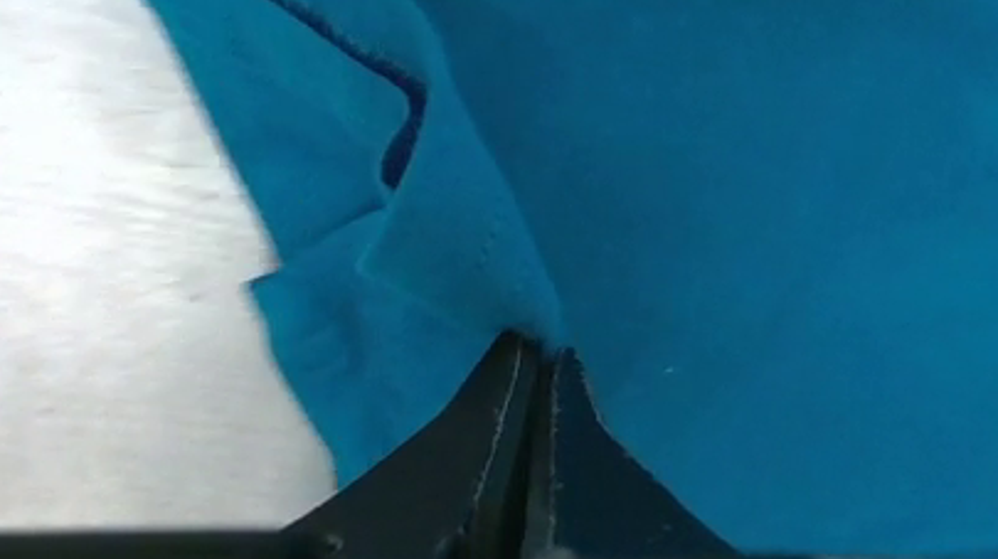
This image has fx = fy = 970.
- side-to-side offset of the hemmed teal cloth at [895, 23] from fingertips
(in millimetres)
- 68 millimetres to the right
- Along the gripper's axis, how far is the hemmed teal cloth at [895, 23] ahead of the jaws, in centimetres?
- Approximately 7.5 centimetres
